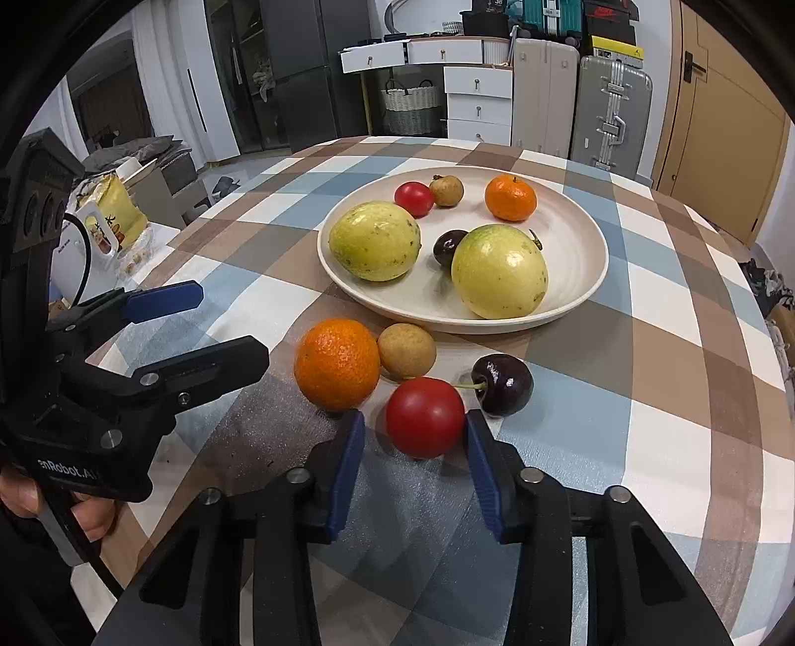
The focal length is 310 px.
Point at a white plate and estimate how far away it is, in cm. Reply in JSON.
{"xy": [423, 297], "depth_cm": 19.4}
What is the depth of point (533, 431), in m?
0.136
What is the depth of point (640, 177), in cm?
139.0
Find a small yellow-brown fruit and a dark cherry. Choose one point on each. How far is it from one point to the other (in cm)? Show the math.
Small yellow-brown fruit: pixel (407, 348), depth ≈ 14.3 cm
Dark cherry: pixel (506, 377), depth ≈ 13.0 cm
Gap across the image ≈ 4.6 cm
Depth gap = 14.3 - 13.0 = 1.3 cm
Distance = √(gap across the image² + depth gap²) = √(4.6² + 1.3²) = 4.8 cm
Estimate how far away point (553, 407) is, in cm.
14.2
